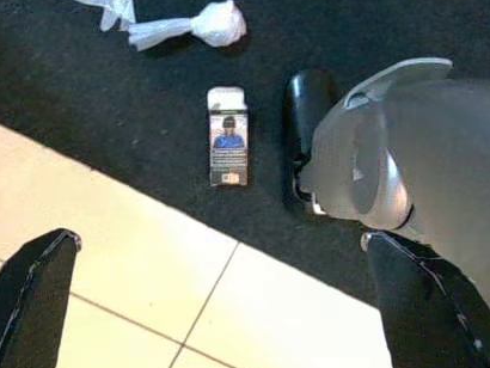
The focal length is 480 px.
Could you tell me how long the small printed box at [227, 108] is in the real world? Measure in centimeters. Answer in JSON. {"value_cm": 12.2}
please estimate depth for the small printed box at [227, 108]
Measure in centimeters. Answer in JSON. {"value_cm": 59.8}
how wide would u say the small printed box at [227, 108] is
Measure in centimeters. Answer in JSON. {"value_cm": 4.8}
